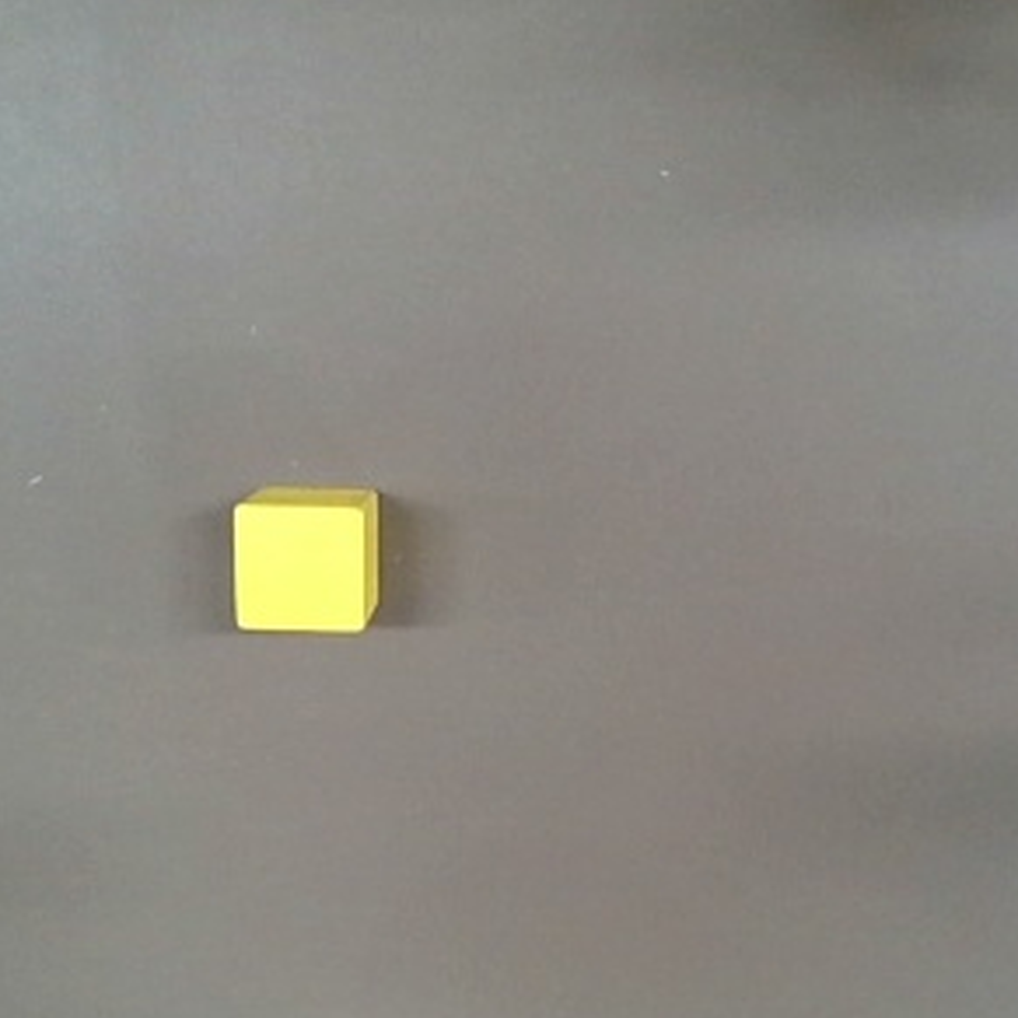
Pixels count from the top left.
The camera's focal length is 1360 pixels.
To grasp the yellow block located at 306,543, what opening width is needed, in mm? roughly 53 mm
